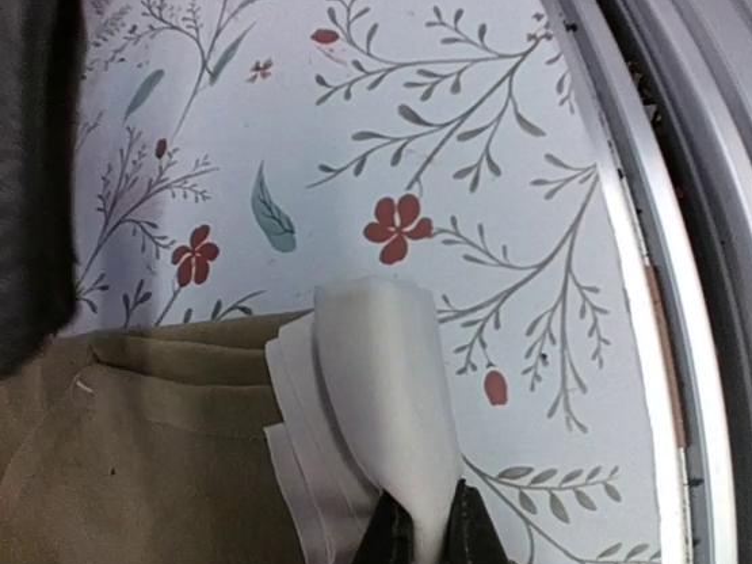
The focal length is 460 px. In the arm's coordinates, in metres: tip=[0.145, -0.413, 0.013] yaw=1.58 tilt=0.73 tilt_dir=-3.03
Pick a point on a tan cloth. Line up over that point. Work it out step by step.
Tan cloth: pixel (140, 492)
Going straight down, the gripper lands at: (431, 506)
Error right in the image ≈ -0.081 m
Error up in the image ≈ -0.006 m (measured parallel to the ground, though from here the point appears above the landing spot)
Image right, in the arm's axes = (cos(yaw), sin(yaw)) = (cos(1.58), sin(1.58)) = (-0.009, 1.000)
Image up, in the arm's axes = (-sin(yaw), cos(yaw)) = (-1.000, -0.009)
Move = error right · image right + error up · image up = -0.081 · (-0.009, 1.000) + (-0.006) · (-1.000, -0.009) = (0.007, -0.081) m
Goal = tip + move = (0.145, -0.413) + (0.007, -0.081) = (0.152, -0.494) m
Length of the move = √(0.007² + (-0.081)²) = 0.081 m
Lined up before moving (within 0.02 m)? 0.081 ≥ 0.02, so no
